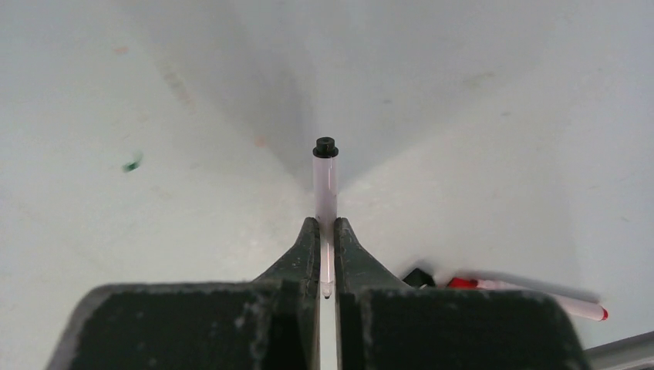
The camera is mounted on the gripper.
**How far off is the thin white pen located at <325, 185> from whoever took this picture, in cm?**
About 13.0 cm

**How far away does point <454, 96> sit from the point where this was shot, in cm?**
About 14.0 cm

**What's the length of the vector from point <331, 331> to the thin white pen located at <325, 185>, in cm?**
About 12.4 cm

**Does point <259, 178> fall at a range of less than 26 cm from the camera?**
Yes

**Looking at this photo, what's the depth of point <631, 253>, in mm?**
About 180 mm

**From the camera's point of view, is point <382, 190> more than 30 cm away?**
No

